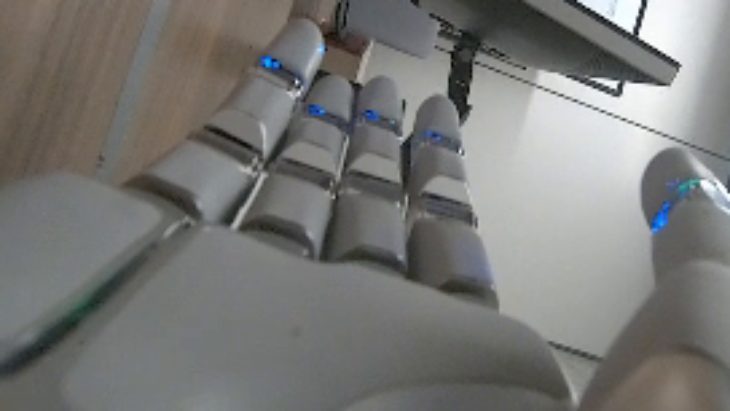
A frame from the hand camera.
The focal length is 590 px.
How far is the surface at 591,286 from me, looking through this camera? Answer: 234.4 centimeters
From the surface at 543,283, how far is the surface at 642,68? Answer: 190.9 centimeters
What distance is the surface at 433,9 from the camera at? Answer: 68.6 centimeters
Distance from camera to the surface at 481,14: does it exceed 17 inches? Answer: Yep
